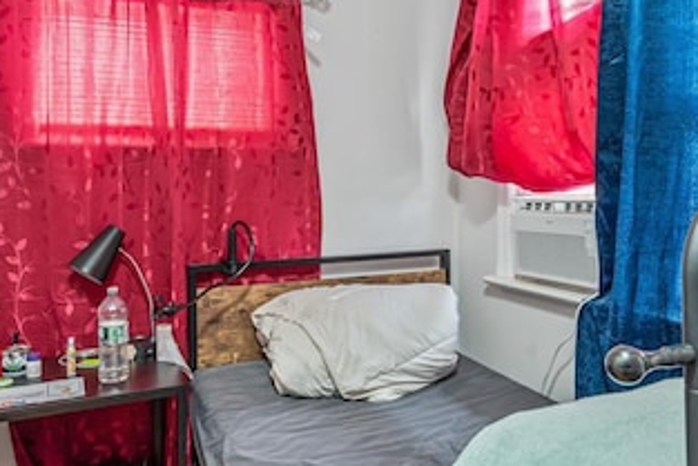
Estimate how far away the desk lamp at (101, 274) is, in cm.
209.7
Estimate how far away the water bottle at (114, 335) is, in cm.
200.0
